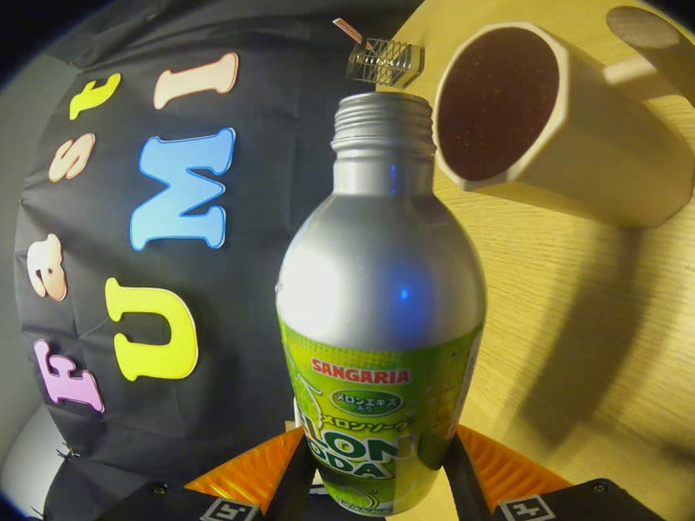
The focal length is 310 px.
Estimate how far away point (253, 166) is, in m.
0.627
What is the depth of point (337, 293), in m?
0.071
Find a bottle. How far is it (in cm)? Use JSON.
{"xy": [382, 283], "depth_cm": 7.0}
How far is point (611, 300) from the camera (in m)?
0.129
